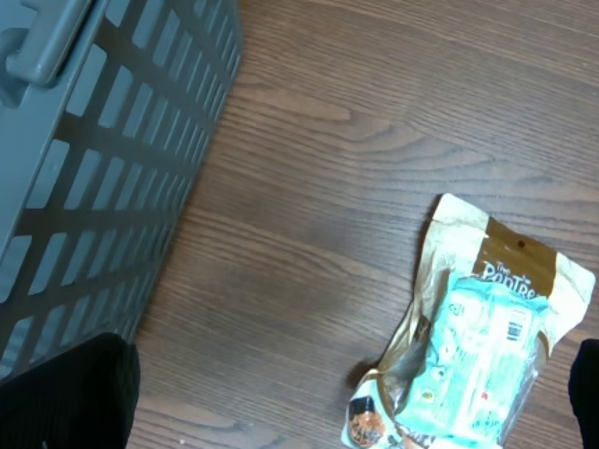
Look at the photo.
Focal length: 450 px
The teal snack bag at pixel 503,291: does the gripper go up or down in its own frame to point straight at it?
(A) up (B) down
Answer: B
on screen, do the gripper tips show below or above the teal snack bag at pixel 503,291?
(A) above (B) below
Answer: B
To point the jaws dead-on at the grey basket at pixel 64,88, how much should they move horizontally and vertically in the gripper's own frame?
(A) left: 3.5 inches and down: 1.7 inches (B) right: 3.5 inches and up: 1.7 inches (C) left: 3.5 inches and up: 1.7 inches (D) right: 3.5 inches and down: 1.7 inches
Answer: C
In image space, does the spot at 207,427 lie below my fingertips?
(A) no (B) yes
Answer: B
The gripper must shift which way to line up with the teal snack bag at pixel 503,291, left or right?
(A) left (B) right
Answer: B
